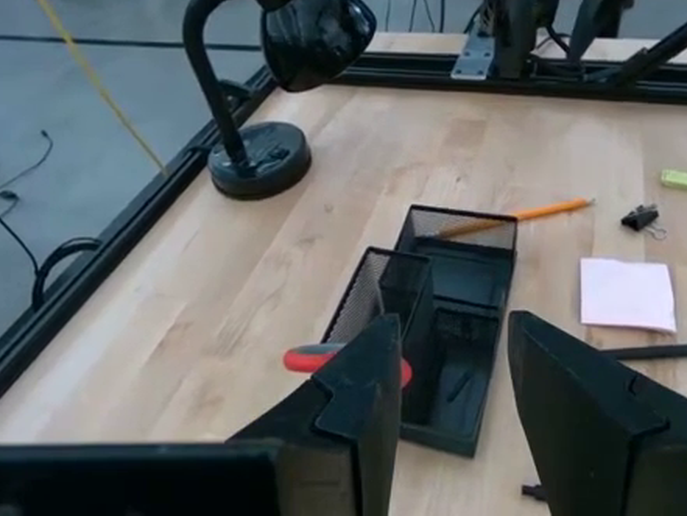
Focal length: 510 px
how far forward must the claw go to be level with the red-handled scissors at <307, 357>
A. 13 cm
B. 23 cm
C. 7 cm
D. 42 cm
A
The red-handled scissors at <307, 357>: does the gripper go up or down in its camera picture to point straight at it?
A. down
B. up
A
Tell me the along-axis distance from the gripper's tips to the black organizer at <449, 306>.
A. 47 cm
B. 28 cm
B
Exercise: find the lateral displacement from the fingertips to the red-handled scissors at <307, 357>.
A. 6 cm to the right
B. 6 cm to the left
B
